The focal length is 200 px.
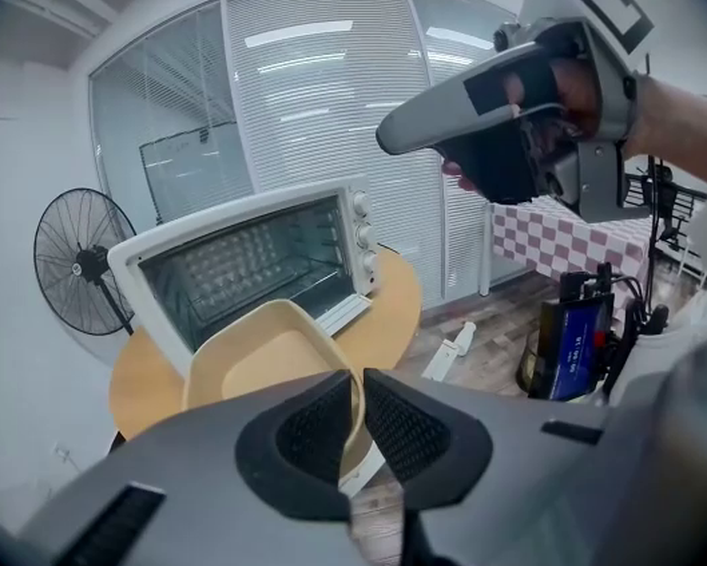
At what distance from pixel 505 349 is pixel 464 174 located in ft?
4.28

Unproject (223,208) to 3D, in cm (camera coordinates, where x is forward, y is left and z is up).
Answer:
(20.4, 15.4, 8.6)

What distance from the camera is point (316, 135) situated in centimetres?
87.2

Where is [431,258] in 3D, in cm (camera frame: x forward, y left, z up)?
(133.2, -53.6, 16.1)

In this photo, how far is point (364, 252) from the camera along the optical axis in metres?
0.41

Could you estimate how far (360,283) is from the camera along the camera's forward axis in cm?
42.6

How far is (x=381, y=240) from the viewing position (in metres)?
1.21

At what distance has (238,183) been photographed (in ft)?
3.04

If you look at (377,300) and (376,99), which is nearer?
(377,300)

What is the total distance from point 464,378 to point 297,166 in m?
1.41

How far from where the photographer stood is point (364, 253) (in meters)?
0.41

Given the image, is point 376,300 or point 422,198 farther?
point 422,198

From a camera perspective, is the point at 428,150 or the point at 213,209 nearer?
the point at 213,209

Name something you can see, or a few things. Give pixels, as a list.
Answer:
- shallow beige plastic container (262, 356)

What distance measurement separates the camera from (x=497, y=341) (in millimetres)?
1074

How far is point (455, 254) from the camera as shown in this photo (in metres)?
1.33

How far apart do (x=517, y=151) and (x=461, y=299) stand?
1.61 m

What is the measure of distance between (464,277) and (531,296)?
61.5 centimetres
